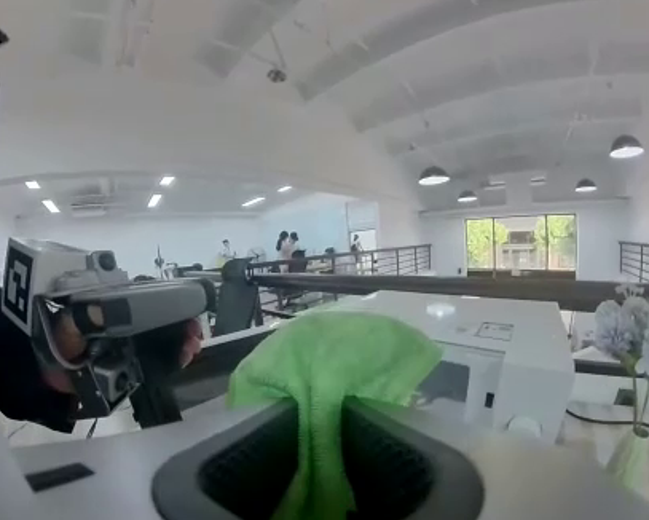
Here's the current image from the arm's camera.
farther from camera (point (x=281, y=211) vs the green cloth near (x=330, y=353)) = point (x=281, y=211)
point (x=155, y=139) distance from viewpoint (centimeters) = 227
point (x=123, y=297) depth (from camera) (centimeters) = 12
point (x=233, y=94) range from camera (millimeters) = 2788
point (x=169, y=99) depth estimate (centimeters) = 228
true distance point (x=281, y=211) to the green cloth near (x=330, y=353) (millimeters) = 5465
